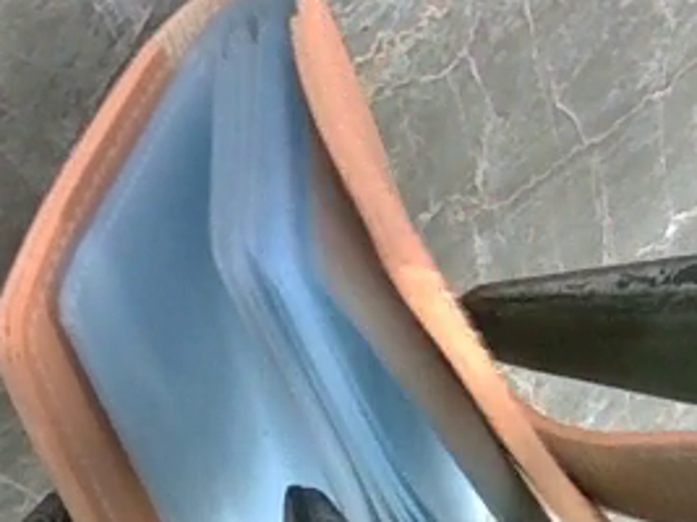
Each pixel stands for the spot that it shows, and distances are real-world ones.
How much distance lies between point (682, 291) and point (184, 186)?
61 millimetres

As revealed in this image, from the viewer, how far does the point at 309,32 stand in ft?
0.540

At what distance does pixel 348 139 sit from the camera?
0.163 metres

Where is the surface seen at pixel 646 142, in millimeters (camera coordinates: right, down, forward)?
(58, -23, 236)

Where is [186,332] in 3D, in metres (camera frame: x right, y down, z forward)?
(-0.020, 0.009, 0.136)

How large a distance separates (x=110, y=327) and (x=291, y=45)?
0.054 m

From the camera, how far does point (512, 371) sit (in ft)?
0.736

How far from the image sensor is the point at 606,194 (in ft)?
0.765

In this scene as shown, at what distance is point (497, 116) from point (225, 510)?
0.097 meters

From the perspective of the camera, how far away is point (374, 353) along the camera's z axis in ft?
0.491

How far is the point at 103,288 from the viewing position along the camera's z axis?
0.129 m

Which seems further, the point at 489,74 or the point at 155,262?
the point at 489,74

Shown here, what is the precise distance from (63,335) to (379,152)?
6.8 cm

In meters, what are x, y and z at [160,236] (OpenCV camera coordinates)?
(-0.023, -0.003, 0.138)

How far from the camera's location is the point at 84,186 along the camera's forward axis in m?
0.138

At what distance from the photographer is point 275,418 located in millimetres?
143

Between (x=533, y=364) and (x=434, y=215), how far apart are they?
1.92 inches

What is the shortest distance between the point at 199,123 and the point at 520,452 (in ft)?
0.197

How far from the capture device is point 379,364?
0.150m
